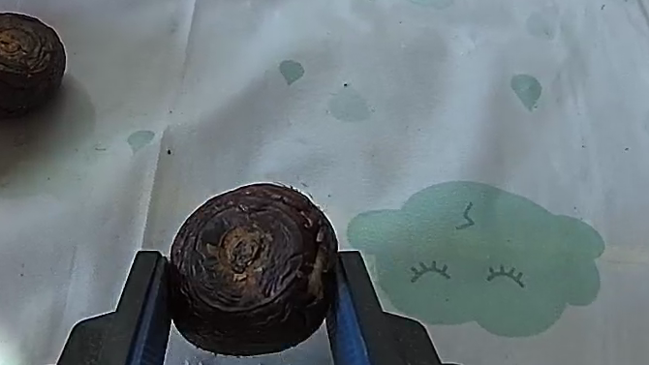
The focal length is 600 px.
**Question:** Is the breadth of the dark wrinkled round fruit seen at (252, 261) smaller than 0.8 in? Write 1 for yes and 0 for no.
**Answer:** 0

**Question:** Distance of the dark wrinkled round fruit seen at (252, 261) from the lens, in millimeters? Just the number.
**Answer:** 112

